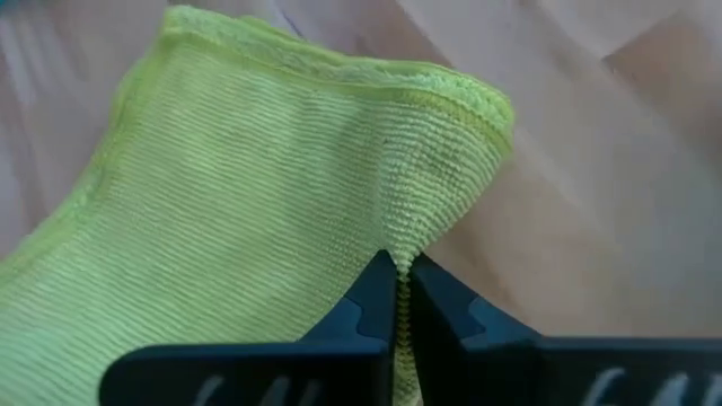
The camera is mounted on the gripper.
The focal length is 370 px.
[INFO] the spot at pixel (339, 151) or the light green towel at (410, 220) in front: light green towel at (410, 220)
[INFO] farther item, the spot at pixel (185, 68) vs the spot at pixel (399, 115): spot at pixel (185, 68)
[INFO] camera-nearest of the spot at pixel (15, 166) and the spot at pixel (210, 171): spot at pixel (210, 171)
[INFO] line length the light green towel at (410, 220) to the spot at pixel (15, 166) (metres): 0.188
[INFO] estimated 3D distance, the spot at pixel (185, 68) to the spot at pixel (681, 144) (metres): 0.194
